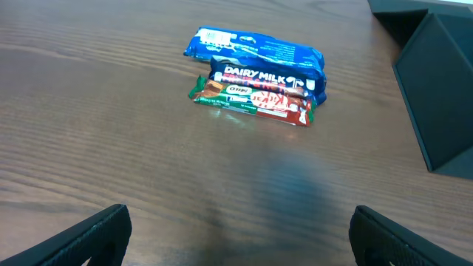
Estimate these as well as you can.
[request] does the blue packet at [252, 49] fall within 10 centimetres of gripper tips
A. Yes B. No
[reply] B
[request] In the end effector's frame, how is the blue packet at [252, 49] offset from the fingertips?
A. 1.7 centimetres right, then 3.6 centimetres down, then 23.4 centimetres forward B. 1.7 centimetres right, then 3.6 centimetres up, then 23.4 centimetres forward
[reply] B
